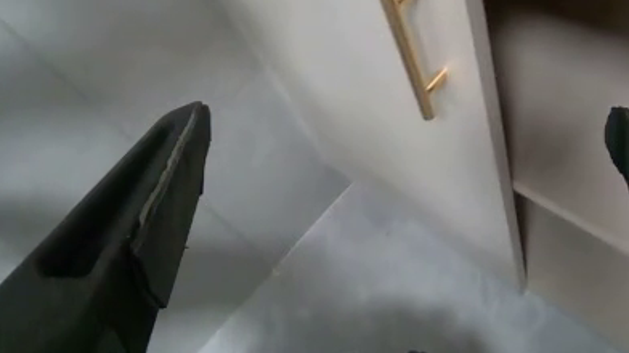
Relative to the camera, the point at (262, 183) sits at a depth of 90 cm.
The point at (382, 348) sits 94 cm from the camera.
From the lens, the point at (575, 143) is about 54 cm away.
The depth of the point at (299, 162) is 93 cm.
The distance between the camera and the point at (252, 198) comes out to 91 cm.
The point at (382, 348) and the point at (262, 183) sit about 36 cm from each other.
